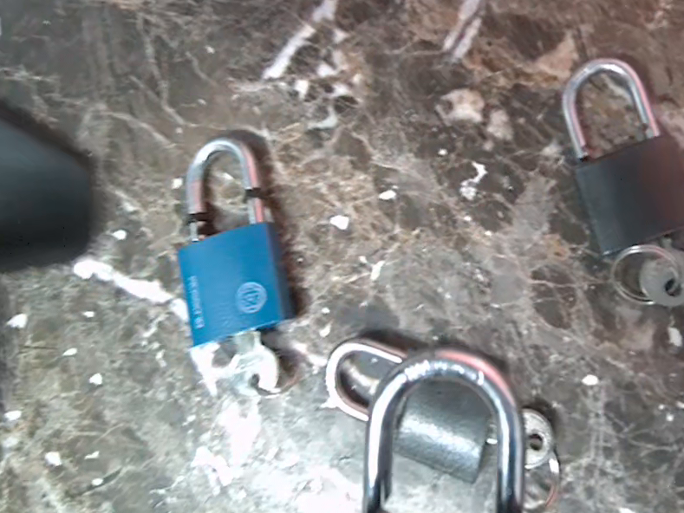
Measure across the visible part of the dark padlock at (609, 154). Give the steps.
Actual size ≈ 2.9 cm
Edge pixels: (574, 166), (667, 135)
Size in the image = √((667 − 574)² + (166 − 135)²) = 98 px
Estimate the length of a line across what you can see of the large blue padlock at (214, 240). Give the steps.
Actual size ≈ 3.4 cm
Edge pixels: (181, 247), (272, 228)
Size in the image = √((272 − 181)² + (247 − 228)²) = 93 px
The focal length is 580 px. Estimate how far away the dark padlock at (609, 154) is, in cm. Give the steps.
Distance = focal length × actual size ÷ size in the image = 580 × 2.9 ÷ 98 = 17.2 cm
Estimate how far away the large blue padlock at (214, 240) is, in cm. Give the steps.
Distance = focal length × actual size ÷ size in the image = 580 × 3.4 ÷ 93 = 21.2 cm
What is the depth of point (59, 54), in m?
0.254
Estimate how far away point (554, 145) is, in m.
0.198
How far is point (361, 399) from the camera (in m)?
0.203
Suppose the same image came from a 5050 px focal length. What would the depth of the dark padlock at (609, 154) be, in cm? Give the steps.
Distance = focal length × actual size ÷ size in the image = 5050 × 2.9 ÷ 98 = 149.4 cm
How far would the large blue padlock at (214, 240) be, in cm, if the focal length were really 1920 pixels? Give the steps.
Distance = focal length × actual size ÷ size in the image = 1920 × 3.4 ÷ 93 = 70.2 cm
